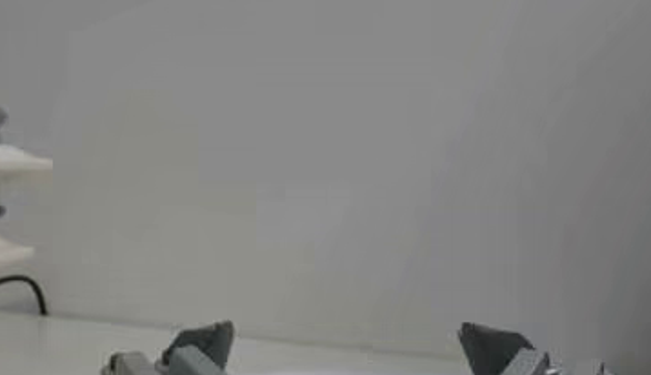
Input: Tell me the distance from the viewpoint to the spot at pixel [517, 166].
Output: 66.7 cm.
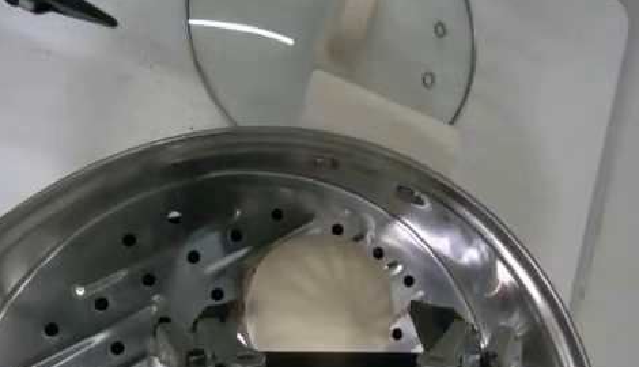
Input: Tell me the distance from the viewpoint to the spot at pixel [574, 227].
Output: 46.8 cm.
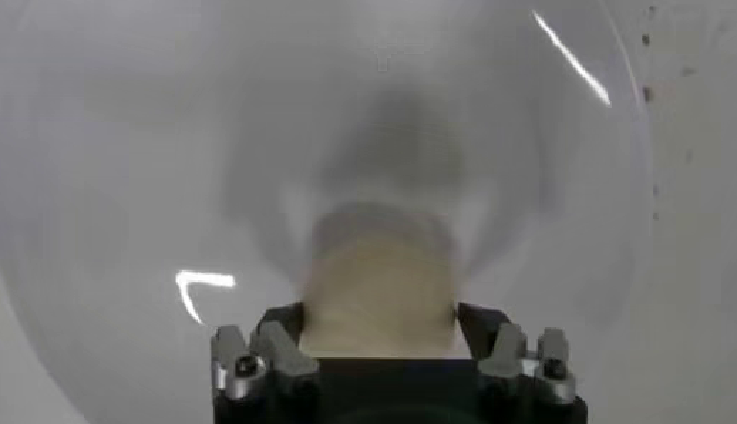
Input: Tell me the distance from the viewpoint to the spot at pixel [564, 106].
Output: 25.1 cm.
